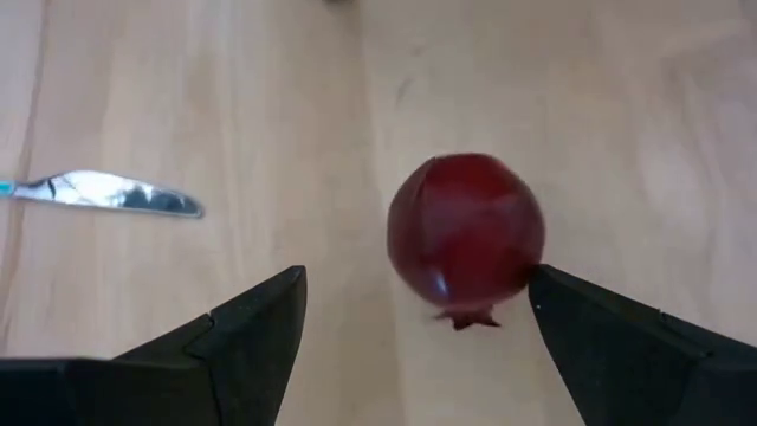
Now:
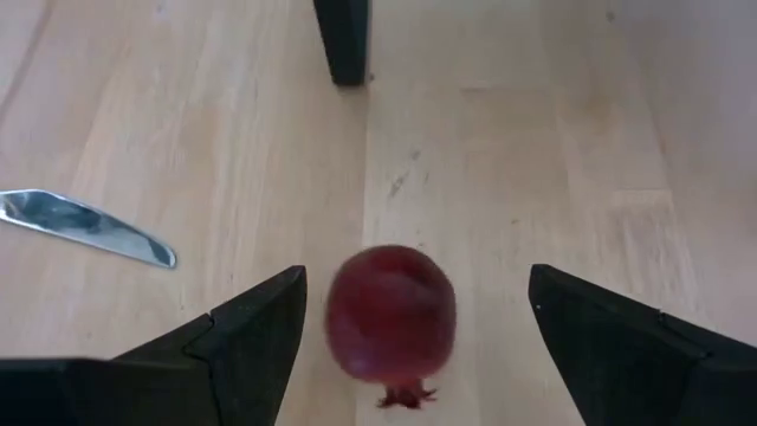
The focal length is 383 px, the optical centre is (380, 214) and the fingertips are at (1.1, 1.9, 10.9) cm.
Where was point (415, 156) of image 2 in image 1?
[418, 55]
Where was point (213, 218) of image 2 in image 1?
[227, 163]
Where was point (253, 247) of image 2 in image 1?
[269, 184]
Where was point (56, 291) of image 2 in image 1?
[109, 255]
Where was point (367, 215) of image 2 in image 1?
[376, 128]
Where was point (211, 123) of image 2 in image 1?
[209, 74]
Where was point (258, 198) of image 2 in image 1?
[265, 135]
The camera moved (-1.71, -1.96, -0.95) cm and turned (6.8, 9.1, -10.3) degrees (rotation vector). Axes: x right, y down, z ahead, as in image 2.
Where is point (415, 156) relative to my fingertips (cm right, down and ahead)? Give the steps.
Match in image 1: (418, 55)
Lens distortion: small
With the camera's turn undone = (418, 55) rotated by (-6.8, -9.1, 10.3) degrees = (380, 110)
Parallax in y = 110 - 156 = -46 px
Pixels from centre = 110 - 214 = -104 px
Depth = (focal length * move down - pixels from centre * move ahead) / parallax = (383 * (-1.96) - (-104) * (-0.95)) / (-46) = (-750.68 - 98.8) / (-46) = -849.48 / (-46) = 18.5 cm
Right of the camera = (x - centre x) * depth / focal length = (415 - 380) * 18.5 / 383 = 1.7 cm
Down from the camera = (y - centre y) * depth / focal length = (156 - 214) * 18.5 / 383 = -2.8 cm
Offset = (right, down, depth) - fingertips = (1.7, -2.8, 18.5) - (1.1, 1.9, 10.9) = (0.6, -4.7, 7.6) cm
Between the fingers? no
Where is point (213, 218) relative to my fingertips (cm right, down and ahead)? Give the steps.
Match in image 1: (227, 163)
Lens distortion: small
With the camera's turn undone = (227, 163) rotated by (-6.8, -9.1, 10.3) degrees = (163, 173)
Parallax in x = 163 - 213 = -50 px
Pixels from centre = 163 - 380 = -217 px
Depth = (focal length * move right - pixels from centre * move ahead) / parallax = (383 * (-1.71) - (-217) * (-0.95)) / (-50) = (-654.93 - 206.15) / (-50) = -861.08 / (-50) = 17.2 cm
Right of the camera = (x - centre x) * depth / focal length = (213 - 380) * 17.2 / 383 = -7.5 cm
Down from the camera = (y - centre y) * depth / focal length = (218 - 214) * 17.2 / 383 = 0.2 cm
Offset = (right, down, depth) - fingertips = (-7.5, 0.2, 17.2) - (1.1, 1.9, 10.9) = (-8.6, -1.7, 6.3) cm
Between the fingers? no
